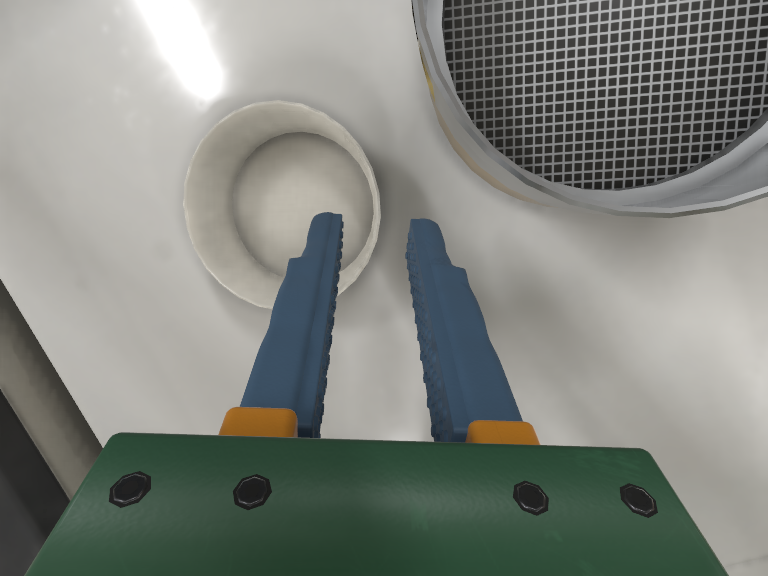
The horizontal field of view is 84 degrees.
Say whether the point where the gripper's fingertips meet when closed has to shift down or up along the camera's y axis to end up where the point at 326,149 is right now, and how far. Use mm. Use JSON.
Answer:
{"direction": "up", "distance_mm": 54}

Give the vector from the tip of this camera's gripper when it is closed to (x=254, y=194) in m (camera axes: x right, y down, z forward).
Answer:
(-0.069, -0.032, 0.071)

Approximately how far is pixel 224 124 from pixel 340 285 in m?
0.094

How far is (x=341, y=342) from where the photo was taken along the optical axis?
0.252 m

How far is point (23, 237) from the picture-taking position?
0.270 metres

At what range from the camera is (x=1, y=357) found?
0.278 metres

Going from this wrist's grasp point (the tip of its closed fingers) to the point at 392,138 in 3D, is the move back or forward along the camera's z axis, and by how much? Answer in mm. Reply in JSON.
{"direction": "forward", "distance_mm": 57}

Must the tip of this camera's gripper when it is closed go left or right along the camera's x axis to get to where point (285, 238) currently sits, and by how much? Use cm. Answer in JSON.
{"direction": "left", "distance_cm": 5.2}

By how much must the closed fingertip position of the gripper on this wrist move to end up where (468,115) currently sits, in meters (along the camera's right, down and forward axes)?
(0.037, -0.048, 0.001)

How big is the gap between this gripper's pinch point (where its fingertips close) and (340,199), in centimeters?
7.3

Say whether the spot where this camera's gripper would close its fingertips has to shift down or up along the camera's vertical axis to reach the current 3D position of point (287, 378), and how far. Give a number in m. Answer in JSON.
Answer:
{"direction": "down", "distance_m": 0.039}

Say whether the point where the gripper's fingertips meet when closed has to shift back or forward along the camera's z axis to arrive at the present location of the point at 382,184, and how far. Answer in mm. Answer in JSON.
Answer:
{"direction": "forward", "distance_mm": 62}

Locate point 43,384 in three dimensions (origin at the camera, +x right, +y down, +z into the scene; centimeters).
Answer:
(-23.7, 6.7, 29.5)

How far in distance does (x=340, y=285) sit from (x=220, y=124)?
95 millimetres

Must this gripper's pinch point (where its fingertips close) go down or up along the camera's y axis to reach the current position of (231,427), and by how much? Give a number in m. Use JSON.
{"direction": "down", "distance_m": 0.044}

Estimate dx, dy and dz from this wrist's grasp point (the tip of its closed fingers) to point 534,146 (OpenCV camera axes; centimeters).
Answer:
(6.5, -3.7, 0.6)

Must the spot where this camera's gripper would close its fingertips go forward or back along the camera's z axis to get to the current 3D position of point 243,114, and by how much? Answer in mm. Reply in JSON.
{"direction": "forward", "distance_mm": 33}

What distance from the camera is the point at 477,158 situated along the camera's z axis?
0.158 meters

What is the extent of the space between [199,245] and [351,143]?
9.4 cm

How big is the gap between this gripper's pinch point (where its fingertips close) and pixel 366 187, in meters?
0.070
